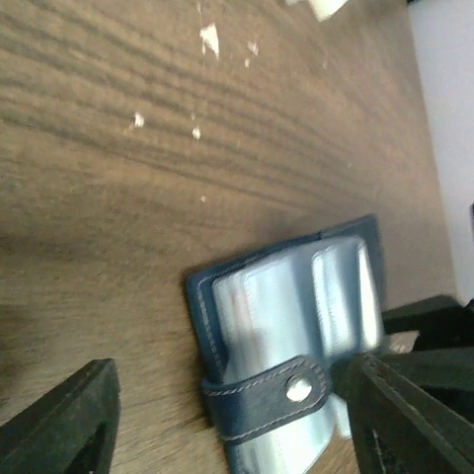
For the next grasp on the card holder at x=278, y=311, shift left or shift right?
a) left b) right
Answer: b) right
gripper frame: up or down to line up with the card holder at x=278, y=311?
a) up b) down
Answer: b) down
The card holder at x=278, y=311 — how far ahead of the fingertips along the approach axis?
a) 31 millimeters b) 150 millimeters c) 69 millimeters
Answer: c) 69 millimeters
